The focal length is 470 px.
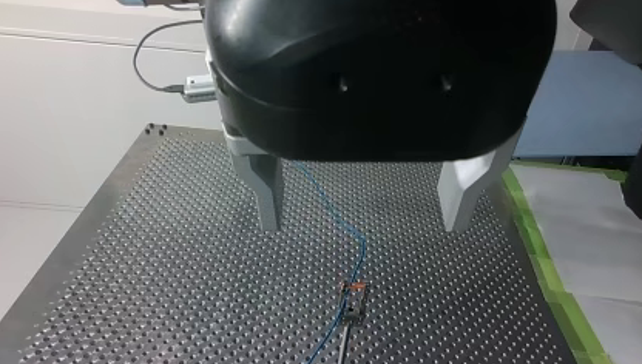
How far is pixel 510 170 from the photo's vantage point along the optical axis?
3.560 ft

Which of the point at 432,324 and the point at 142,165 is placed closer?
the point at 432,324

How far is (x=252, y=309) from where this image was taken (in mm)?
678

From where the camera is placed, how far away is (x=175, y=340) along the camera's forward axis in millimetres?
623

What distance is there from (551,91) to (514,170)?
0.336 metres

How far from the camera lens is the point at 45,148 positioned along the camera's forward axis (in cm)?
170.7

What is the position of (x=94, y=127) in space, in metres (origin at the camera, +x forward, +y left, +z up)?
(1.653, 0.784, 0.189)

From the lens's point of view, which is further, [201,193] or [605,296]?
[201,193]

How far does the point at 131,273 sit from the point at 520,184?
810 mm

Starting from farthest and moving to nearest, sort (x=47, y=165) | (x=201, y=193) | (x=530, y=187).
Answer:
(x=47, y=165) > (x=530, y=187) > (x=201, y=193)

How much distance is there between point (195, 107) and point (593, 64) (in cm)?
123.4

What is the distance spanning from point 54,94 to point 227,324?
50.99 inches

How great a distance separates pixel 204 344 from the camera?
0.620 m

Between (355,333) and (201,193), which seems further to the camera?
(201,193)

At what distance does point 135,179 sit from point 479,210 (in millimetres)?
683

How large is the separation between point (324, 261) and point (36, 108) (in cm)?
134.0

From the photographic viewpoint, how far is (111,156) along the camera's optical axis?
1.718 m

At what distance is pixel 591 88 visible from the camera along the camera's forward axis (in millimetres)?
1275

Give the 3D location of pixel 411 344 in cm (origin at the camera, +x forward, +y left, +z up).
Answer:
(64.7, -12.6, -22.7)

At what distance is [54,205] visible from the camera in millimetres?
1854

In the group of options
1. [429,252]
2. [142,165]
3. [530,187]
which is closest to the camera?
[429,252]

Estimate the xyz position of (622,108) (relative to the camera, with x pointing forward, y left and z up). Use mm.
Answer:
(1214, -782, 190)

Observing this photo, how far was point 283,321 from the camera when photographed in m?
0.662
